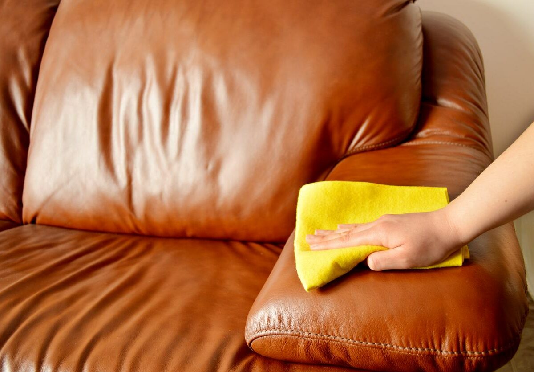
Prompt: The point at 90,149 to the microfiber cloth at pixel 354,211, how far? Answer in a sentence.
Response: That's roughly 44.8 centimetres.

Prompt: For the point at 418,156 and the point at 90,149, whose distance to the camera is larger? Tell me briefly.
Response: Farther: the point at 90,149

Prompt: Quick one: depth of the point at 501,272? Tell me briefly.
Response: Around 75.7 centimetres.

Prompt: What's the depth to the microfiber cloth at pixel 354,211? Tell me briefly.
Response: About 86.5 centimetres.

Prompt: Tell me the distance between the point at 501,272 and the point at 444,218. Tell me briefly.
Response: Around 7.5 centimetres.

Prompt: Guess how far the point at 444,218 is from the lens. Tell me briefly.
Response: About 77.0 centimetres from the camera.

